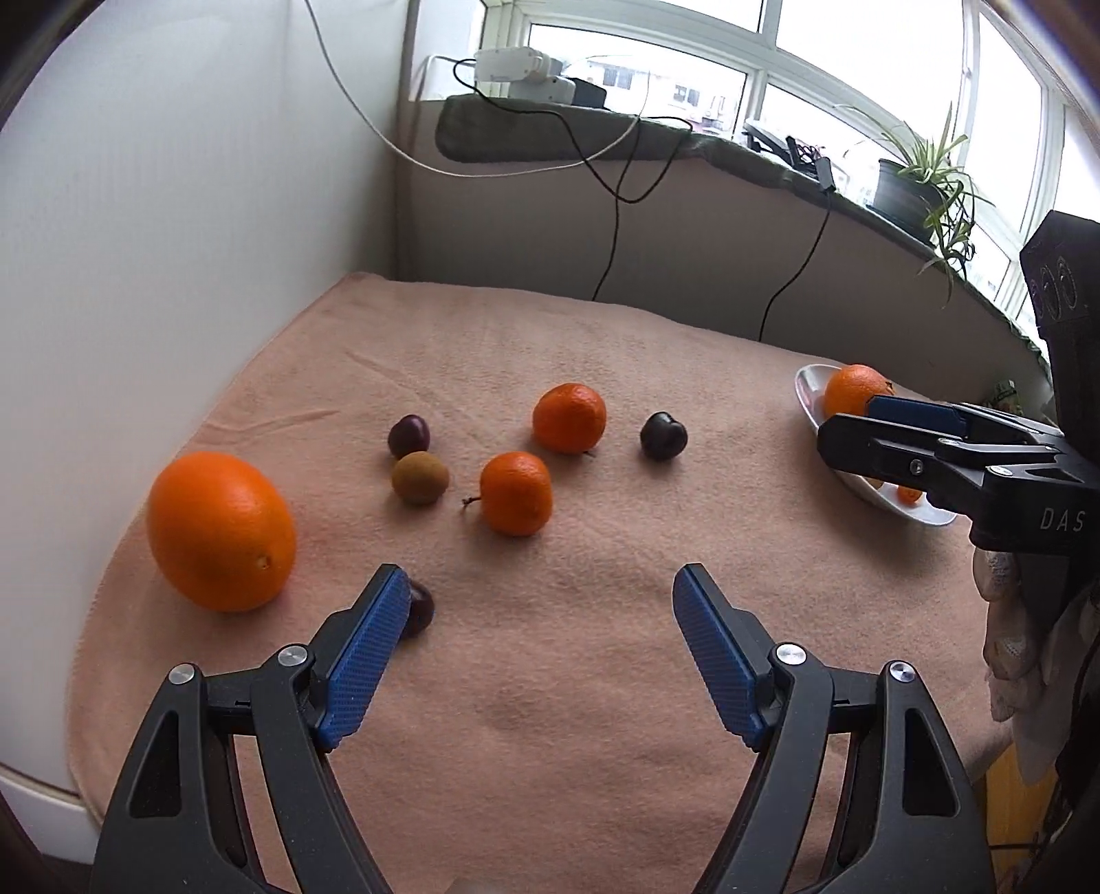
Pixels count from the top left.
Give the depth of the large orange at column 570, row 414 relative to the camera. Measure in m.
About 0.22 m

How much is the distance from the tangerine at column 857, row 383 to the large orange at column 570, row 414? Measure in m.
About 0.22 m

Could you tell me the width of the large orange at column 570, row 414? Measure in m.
About 0.04 m

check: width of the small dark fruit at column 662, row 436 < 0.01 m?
Nope

